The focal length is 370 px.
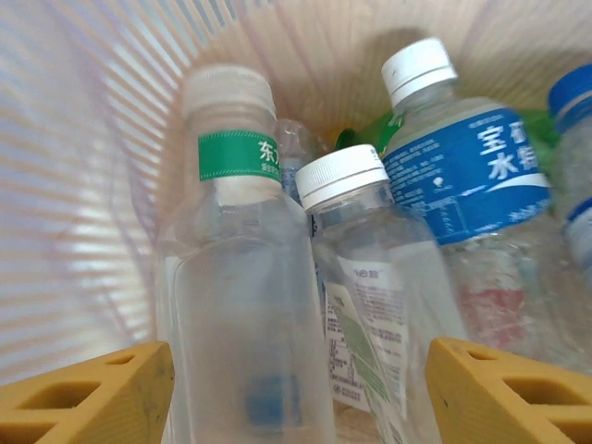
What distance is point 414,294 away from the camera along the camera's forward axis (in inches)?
5.27

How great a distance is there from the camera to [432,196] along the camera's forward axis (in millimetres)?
155

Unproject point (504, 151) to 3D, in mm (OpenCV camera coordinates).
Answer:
(85, -28, 145)

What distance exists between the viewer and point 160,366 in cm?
8.6

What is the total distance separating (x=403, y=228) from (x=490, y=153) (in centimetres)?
4.7

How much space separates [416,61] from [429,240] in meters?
0.079

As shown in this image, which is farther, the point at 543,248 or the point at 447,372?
the point at 543,248

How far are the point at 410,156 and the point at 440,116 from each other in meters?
0.021

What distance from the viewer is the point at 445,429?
0.268 feet

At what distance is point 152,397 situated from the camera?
8.1 centimetres

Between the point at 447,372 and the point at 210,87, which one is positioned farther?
the point at 210,87

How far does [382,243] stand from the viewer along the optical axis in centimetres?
13.9

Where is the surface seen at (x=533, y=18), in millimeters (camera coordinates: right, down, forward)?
(101, -85, 151)

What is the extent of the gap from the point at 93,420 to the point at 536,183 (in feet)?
0.541

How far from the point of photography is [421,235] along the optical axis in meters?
0.142

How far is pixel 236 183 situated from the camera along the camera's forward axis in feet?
0.476
